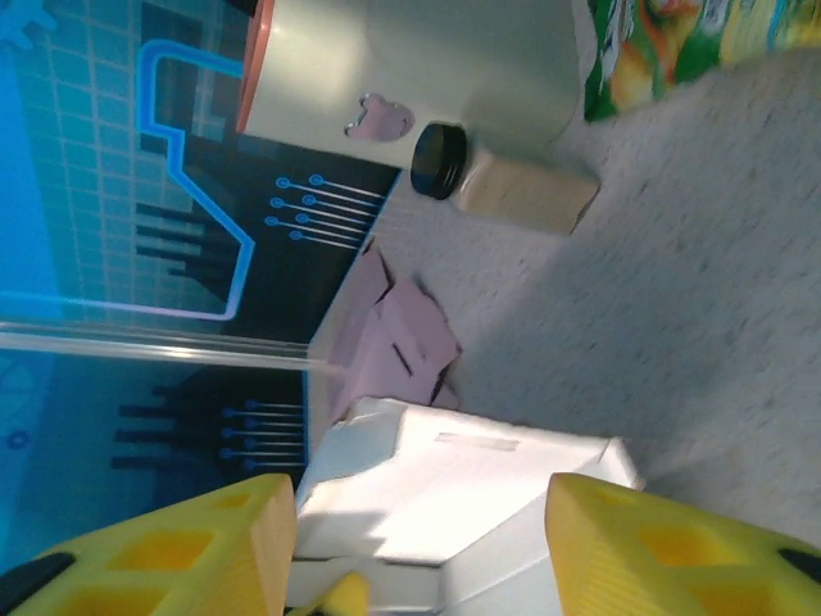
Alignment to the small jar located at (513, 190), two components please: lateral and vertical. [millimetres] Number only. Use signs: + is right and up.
+55, +9
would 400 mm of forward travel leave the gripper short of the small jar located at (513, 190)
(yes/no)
no
